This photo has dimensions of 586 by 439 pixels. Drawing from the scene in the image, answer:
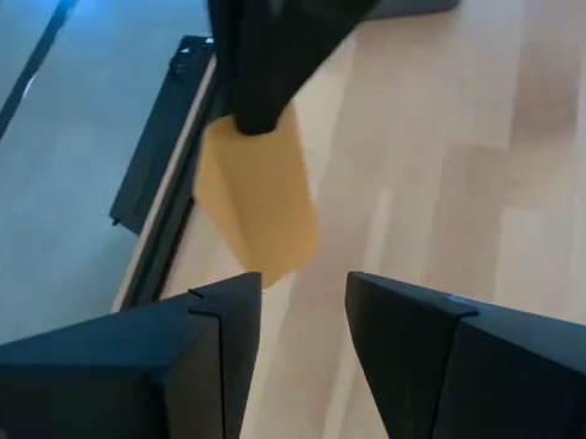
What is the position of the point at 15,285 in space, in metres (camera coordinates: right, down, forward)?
(-0.876, 0.210, 1.184)

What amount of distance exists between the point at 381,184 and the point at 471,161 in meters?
0.075

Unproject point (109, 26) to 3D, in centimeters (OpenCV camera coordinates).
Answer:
(-76.3, -80.3, 159.2)

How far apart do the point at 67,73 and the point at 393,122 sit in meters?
1.603

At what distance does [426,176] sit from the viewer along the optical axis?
0.328 m

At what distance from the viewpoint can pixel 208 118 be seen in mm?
351

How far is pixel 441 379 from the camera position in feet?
0.226

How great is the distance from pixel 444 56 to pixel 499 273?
204 mm

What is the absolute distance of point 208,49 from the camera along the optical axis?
848 mm

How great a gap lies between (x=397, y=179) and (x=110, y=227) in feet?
3.714

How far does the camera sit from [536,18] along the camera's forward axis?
1.229 feet

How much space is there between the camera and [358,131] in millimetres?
350

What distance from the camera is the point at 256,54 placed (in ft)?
0.313

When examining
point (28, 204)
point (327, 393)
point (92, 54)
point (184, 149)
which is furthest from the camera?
point (92, 54)

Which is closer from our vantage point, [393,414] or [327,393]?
[393,414]

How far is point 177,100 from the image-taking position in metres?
0.822

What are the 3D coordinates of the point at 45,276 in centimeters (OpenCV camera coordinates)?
(-77.8, 17.8, 118.9)

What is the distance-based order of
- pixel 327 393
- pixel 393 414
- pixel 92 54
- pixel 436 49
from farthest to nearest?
1. pixel 92 54
2. pixel 436 49
3. pixel 327 393
4. pixel 393 414

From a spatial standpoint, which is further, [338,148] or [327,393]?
[338,148]

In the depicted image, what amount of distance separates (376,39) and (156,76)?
1.286 metres

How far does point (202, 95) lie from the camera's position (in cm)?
35.8

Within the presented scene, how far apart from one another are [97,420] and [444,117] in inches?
14.13
